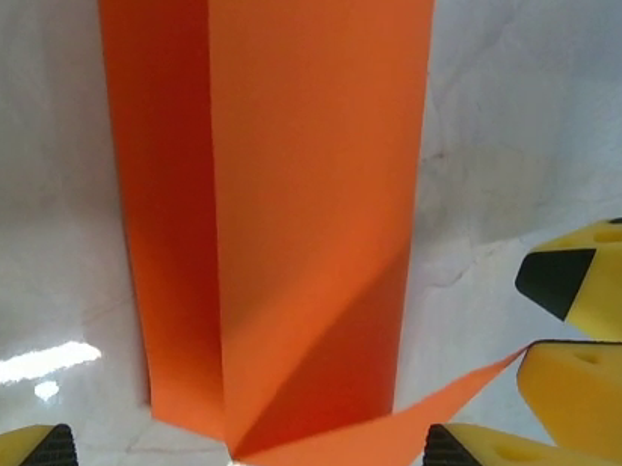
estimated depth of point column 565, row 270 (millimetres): 210
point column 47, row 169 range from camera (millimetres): 90
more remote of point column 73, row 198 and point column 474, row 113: point column 474, row 113
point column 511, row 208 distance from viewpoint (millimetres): 239
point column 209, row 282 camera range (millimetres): 114
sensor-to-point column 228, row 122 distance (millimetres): 107
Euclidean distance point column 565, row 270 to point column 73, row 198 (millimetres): 170
